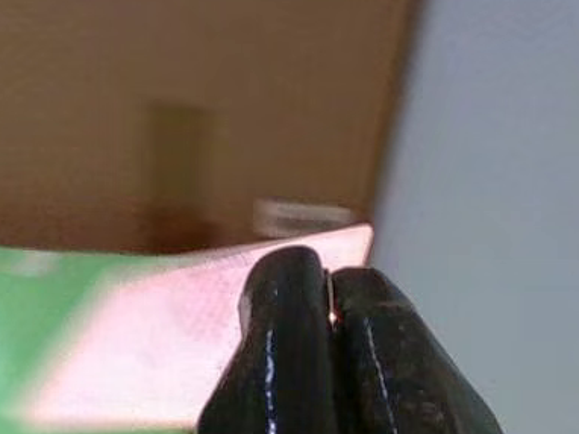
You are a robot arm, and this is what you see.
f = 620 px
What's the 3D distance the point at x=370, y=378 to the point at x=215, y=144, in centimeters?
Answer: About 38.9 centimeters
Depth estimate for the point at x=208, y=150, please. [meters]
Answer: About 0.444 meters
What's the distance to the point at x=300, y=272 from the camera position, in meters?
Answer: About 0.084 meters
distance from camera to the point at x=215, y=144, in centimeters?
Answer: About 44.3 centimeters
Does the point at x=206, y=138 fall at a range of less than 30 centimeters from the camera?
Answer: No
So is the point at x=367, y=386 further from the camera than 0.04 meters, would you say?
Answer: Yes
